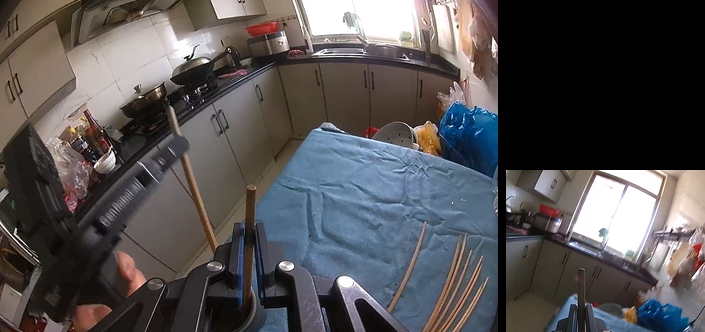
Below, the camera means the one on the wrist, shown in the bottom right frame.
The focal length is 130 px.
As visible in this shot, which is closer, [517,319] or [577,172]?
[517,319]

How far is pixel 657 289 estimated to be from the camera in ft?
4.483

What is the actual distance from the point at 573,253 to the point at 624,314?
2.937 feet

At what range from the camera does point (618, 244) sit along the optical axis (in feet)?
6.788

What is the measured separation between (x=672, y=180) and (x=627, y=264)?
1.746 m

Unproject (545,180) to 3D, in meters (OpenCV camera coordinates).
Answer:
(-0.655, -0.877, 1.284)

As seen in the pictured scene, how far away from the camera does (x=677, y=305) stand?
0.915 metres

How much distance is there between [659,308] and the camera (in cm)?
78.3

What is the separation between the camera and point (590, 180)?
6.449ft

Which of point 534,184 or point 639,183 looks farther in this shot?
point 639,183

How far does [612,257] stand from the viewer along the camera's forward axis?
1619 mm

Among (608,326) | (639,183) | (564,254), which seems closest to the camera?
(608,326)

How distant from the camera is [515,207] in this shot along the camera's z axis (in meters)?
1.329

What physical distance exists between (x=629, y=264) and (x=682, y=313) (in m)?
1.104

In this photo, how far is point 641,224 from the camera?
2.043 metres

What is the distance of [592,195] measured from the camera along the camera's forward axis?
202.9 cm

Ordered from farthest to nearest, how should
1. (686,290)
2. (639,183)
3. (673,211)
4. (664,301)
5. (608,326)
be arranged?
(639,183), (673,211), (664,301), (686,290), (608,326)

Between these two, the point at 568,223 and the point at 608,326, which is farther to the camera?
the point at 568,223

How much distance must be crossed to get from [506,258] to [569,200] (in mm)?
1405

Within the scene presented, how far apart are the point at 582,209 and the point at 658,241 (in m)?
1.255

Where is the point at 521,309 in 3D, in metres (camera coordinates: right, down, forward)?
(-0.868, 0.598, 1.067)

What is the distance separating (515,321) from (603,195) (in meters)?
2.109

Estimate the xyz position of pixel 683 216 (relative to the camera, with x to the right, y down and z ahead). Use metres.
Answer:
(0.998, -0.471, 1.424)
